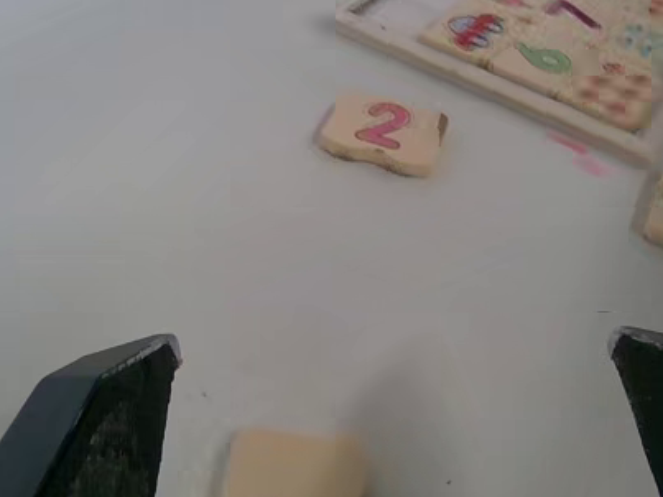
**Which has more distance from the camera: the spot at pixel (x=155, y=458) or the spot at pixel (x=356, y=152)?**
the spot at pixel (x=356, y=152)

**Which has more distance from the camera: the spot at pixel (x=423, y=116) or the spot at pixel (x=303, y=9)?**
the spot at pixel (x=303, y=9)

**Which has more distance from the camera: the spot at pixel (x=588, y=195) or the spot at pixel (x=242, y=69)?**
the spot at pixel (x=242, y=69)

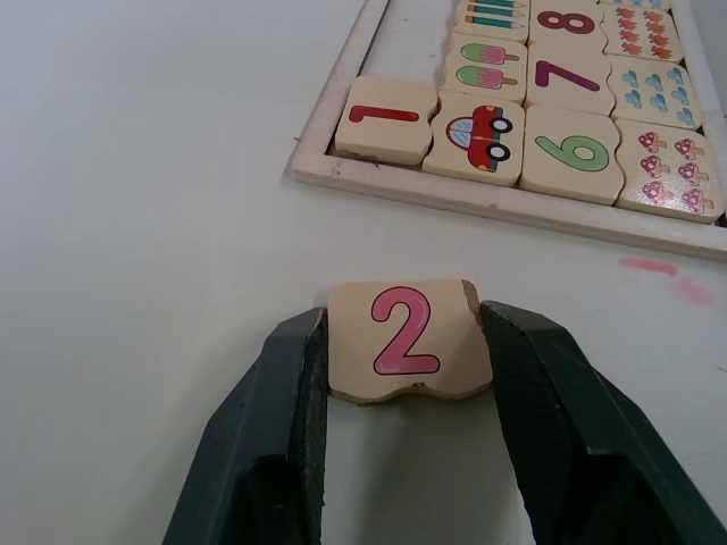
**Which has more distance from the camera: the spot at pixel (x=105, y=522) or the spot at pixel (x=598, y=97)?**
the spot at pixel (x=598, y=97)

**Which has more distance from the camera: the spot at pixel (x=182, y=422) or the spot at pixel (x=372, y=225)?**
the spot at pixel (x=372, y=225)

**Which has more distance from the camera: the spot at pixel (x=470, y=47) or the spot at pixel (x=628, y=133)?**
the spot at pixel (x=470, y=47)

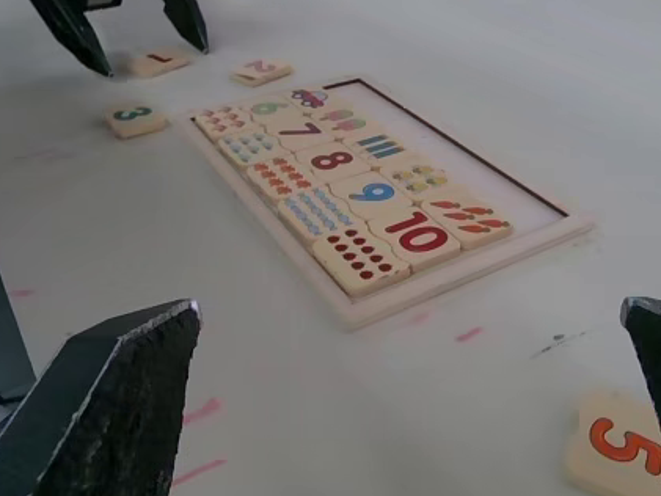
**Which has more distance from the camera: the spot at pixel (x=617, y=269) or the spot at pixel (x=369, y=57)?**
the spot at pixel (x=369, y=57)

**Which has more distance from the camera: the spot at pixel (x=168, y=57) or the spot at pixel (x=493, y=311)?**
the spot at pixel (x=168, y=57)

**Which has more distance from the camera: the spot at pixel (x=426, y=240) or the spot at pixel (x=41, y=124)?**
the spot at pixel (x=41, y=124)

